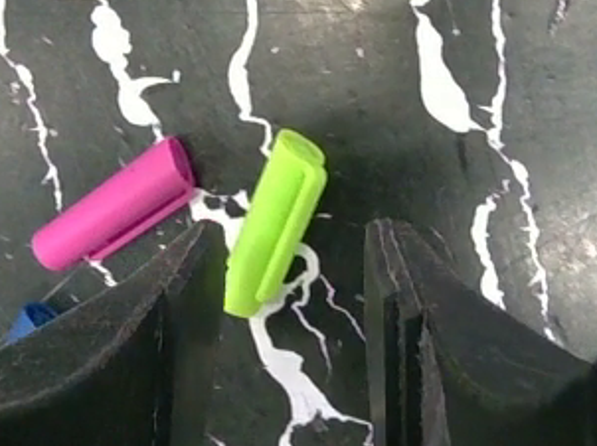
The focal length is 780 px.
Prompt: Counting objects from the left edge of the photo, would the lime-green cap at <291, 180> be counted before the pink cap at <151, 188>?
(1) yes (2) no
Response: 2

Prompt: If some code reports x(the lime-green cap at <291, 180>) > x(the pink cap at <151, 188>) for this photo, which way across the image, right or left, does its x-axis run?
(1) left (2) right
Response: 2

